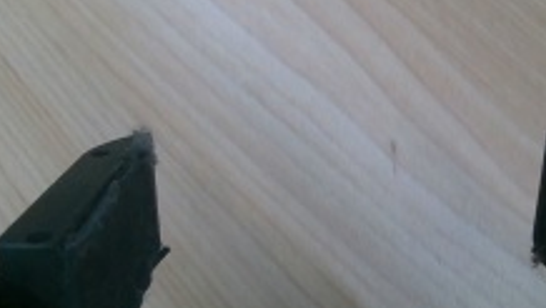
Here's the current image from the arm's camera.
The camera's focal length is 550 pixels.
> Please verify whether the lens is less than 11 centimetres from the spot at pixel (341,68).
no
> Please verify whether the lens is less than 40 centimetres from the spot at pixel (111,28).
yes
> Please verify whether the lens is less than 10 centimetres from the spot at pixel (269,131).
no
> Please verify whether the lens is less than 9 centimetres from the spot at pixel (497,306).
no
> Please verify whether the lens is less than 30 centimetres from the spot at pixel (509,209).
yes
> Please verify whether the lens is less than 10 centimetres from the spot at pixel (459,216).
no
